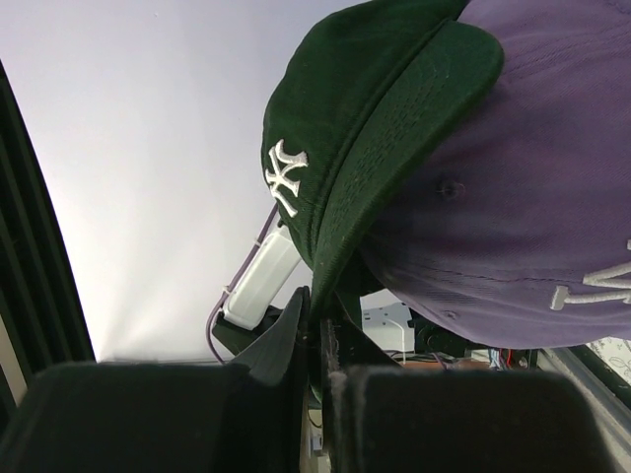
What distance separates the point at <48, 316> from the camera? Roughly is fine. 2.31 m, roughly.
What's the depth of the point at <20, 78> in this frame? Roughly is fine. It's 0.81 m away.
distance from camera to the point at <443, 341>? Roughly is fine. I'd estimate 0.58 m.
I'd like to know which is nearer the camera: the point at <53, 285> or the point at <477, 262>. Looks like the point at <477, 262>.
For the log: distance between the point at <48, 316> and the point at <345, 332>? Roughly is fine. approx 2.79 m
Could you estimate how far the point at <503, 352> is from the camera? Roughly is fine. Estimated at 0.59 m.
What distance is the point at <345, 332> from the camera at? Roughly is fine. The camera is 0.10 m from the point at <345, 332>.
